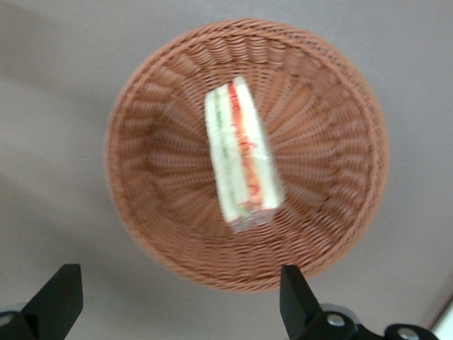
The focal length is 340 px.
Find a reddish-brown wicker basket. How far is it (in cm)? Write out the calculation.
Pixel: (320, 111)
Opposite edges: (106, 155), (387, 155)
Apparent span = 387 - 106 = 281 px
Actual span ~ 28.6 cm
Distance = focal length * actual span / apparent span = 340 * 28.6 / 281 = 34.6 cm
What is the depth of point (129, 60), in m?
0.390
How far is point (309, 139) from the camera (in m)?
0.379
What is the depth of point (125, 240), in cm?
44.8
